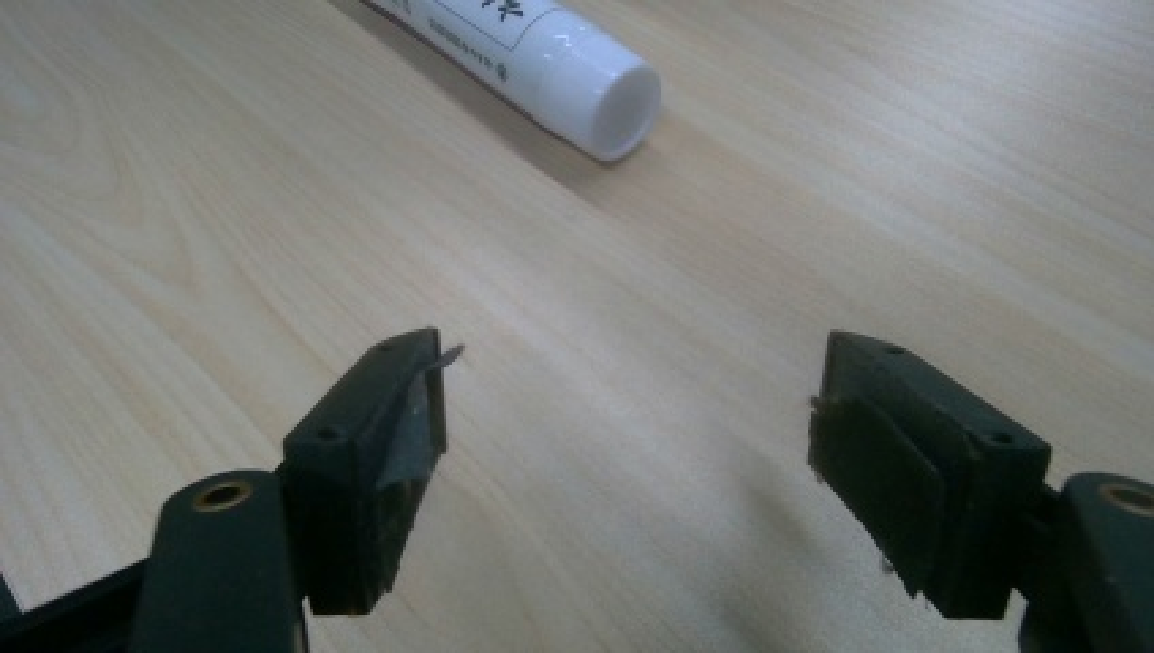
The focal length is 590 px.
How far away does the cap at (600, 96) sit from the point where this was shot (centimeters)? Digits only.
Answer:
14.8
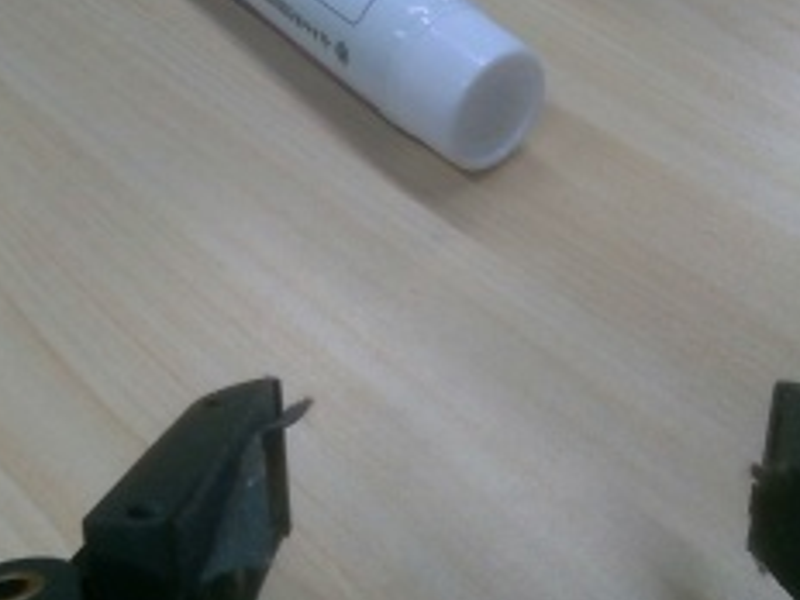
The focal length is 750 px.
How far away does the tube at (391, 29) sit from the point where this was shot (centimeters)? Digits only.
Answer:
15.4
